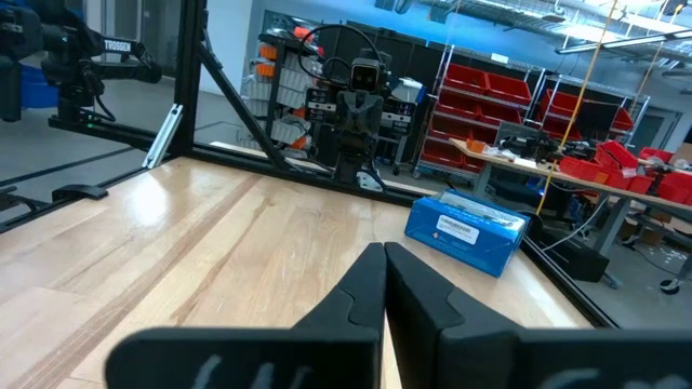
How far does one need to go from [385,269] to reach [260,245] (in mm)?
398

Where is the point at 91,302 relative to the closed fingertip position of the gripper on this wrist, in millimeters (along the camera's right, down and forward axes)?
(-233, 75, 194)

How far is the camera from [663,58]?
432.7 centimetres

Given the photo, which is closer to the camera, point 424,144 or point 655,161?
point 655,161

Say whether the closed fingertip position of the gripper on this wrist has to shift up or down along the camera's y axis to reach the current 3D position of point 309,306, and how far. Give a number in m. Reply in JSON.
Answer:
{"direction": "down", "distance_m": 0.098}

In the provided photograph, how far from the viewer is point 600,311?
0.459 m

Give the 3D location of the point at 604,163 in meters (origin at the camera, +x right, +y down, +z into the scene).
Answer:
(1.767, -0.220, 2.343)

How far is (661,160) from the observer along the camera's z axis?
8.982 ft

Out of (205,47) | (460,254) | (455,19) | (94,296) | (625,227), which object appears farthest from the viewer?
(455,19)

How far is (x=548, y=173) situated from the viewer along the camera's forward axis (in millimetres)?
2249

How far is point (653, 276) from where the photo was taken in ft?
9.514

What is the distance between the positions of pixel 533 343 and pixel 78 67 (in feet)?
2.882

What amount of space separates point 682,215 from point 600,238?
54.4 centimetres

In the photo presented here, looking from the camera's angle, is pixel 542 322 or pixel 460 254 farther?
pixel 460 254

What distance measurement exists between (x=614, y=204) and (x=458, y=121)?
1.582 meters

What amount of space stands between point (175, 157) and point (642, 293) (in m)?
3.199

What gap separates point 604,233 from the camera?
2.751m

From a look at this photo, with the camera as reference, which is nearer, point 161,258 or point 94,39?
point 161,258

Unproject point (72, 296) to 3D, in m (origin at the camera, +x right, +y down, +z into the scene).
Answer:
(-0.240, 0.089, 0.305)

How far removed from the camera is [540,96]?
12.223ft

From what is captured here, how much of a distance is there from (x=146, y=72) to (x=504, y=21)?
4.587m

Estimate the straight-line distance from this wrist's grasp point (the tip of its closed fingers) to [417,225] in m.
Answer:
0.489

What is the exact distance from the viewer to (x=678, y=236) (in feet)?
10.237

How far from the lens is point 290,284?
39.5 centimetres

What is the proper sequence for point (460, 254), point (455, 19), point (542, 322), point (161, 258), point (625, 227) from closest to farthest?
1. point (161, 258)
2. point (542, 322)
3. point (460, 254)
4. point (625, 227)
5. point (455, 19)

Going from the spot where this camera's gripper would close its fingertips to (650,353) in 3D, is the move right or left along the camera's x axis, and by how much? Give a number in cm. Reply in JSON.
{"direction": "right", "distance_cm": 2.0}

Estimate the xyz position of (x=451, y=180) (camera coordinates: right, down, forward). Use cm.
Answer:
(121.2, -17.2, 395.2)
